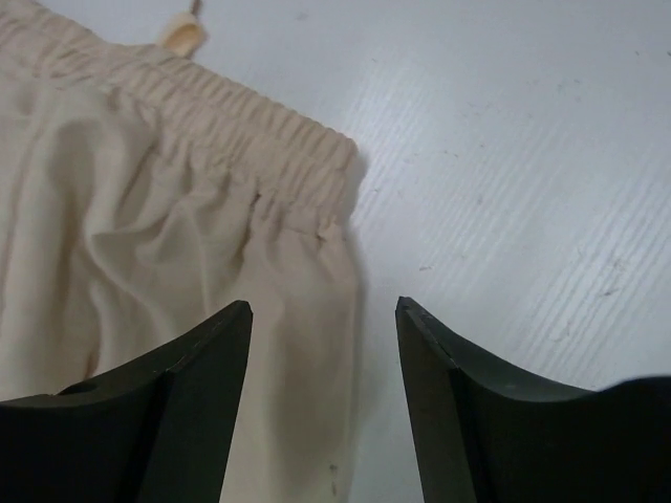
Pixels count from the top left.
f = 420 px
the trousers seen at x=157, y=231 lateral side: left
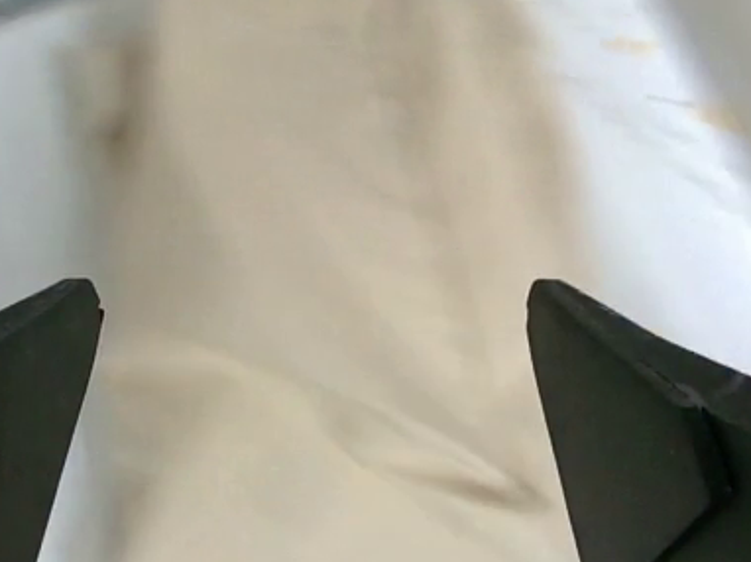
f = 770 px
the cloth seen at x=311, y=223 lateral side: left
